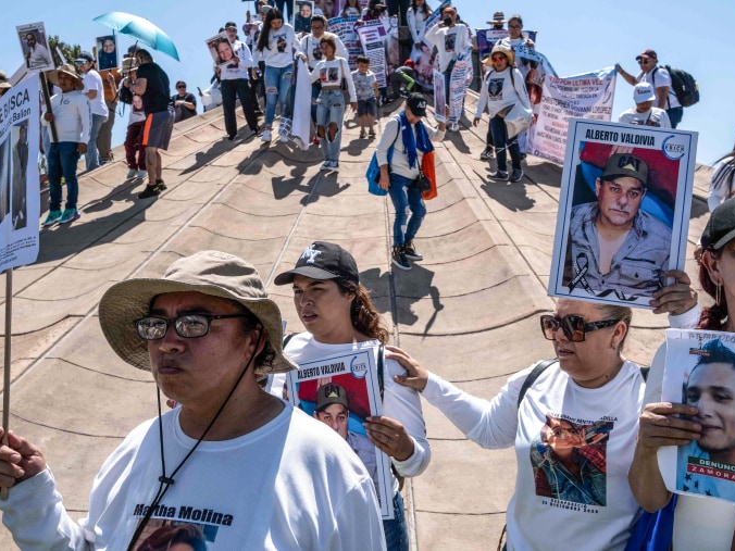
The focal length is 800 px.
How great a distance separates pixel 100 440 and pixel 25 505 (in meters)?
3.49

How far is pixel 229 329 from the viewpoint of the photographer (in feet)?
7.50

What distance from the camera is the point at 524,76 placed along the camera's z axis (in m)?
14.0

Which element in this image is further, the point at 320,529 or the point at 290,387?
the point at 290,387

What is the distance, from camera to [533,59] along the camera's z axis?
45.1ft

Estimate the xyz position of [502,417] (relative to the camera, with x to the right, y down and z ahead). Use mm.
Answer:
(533, 560, 3126)

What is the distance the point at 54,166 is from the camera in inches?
413

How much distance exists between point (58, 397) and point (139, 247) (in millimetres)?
3727

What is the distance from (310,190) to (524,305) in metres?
5.16

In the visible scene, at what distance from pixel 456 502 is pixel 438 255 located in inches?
177

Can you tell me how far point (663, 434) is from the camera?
7.12 feet

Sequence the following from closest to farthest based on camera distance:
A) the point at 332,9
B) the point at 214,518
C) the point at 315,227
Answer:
the point at 214,518 < the point at 315,227 < the point at 332,9

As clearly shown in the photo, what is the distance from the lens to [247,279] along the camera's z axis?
230 centimetres

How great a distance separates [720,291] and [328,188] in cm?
954

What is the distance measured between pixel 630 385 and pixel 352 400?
3.24 feet

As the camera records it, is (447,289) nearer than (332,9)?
Yes

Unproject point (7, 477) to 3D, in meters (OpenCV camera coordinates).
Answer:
(-1.00, 0.56, 2.22)

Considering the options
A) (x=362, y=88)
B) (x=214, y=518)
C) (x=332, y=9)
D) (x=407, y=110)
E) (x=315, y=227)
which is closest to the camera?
(x=214, y=518)

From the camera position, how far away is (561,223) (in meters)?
2.78

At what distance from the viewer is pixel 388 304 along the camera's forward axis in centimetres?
787

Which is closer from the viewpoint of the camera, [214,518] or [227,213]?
[214,518]

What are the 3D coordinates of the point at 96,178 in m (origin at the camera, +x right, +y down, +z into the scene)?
(-4.41, -1.57, 12.96)

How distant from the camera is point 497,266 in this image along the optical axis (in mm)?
8282
